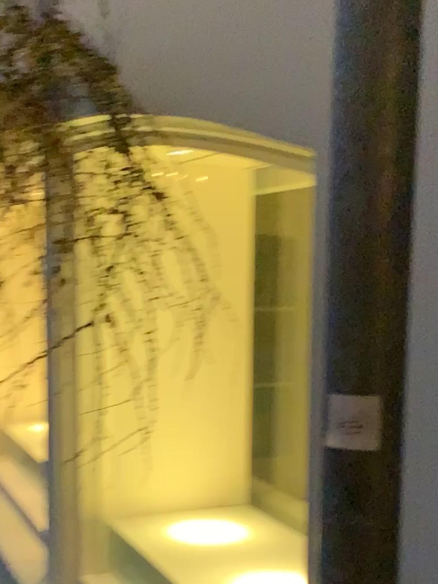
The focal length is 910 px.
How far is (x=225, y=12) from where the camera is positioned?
1471 millimetres

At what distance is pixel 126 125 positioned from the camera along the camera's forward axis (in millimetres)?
1827

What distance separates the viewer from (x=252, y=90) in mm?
1328

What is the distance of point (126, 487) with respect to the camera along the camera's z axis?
2733 mm

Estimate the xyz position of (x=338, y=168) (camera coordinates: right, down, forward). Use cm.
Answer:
(11, -11, 86)

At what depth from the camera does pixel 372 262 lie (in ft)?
2.78

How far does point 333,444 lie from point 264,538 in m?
1.65

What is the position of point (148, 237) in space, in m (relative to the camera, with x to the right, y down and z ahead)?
(-0.16, -0.12, 2.01)

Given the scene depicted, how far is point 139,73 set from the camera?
188 cm

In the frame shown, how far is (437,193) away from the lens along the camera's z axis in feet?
2.97

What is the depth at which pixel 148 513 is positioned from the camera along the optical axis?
2759mm

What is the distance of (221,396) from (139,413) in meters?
0.26

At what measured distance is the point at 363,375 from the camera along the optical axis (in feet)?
2.79

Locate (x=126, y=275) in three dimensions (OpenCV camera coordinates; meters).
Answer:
(-0.21, -0.04, 2.04)
